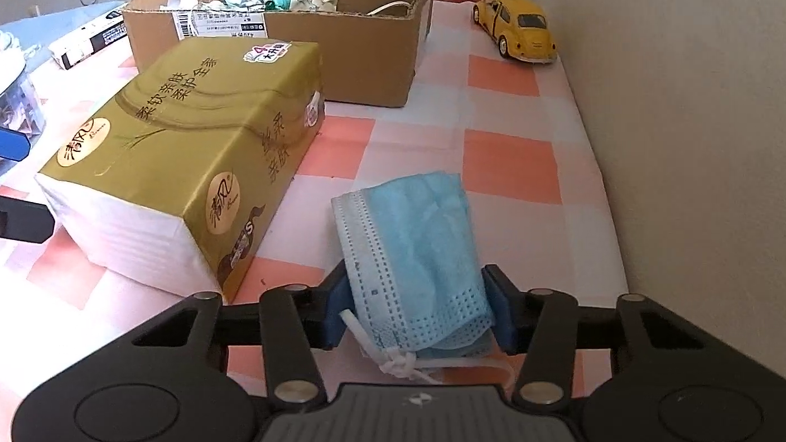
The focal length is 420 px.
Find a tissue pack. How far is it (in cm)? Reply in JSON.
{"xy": [169, 186], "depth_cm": 12.5}
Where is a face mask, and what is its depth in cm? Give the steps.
Pixel: (405, 231)
Opposite edges: (353, 296), (478, 267)
Size in the image = √((478 − 353)² + (296 − 267)²) = 128 px
Real size ≈ 3.9 cm
Distance from the camera = focal length × real size / size in the image = 420 × 3.9 / 128 = 12.8 cm
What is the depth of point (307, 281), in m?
0.169
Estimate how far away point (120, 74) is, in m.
0.305
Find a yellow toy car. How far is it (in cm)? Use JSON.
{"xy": [513, 20], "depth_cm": 33.1}
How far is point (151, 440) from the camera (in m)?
0.039
